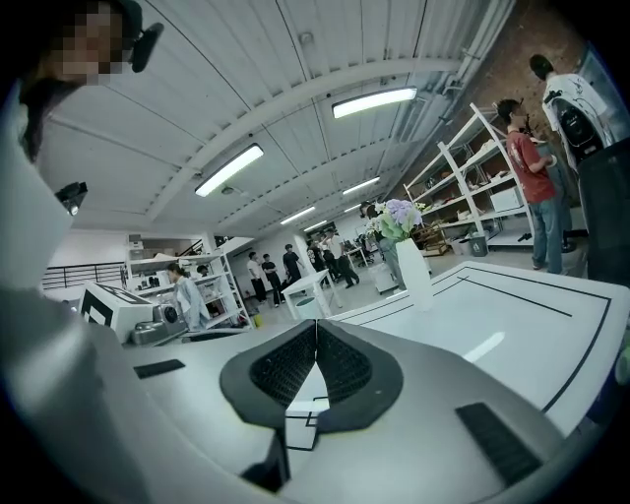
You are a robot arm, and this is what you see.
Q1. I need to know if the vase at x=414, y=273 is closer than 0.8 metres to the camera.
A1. yep

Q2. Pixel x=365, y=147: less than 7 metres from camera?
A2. yep

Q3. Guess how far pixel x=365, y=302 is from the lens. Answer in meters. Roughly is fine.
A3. ~2.3 metres

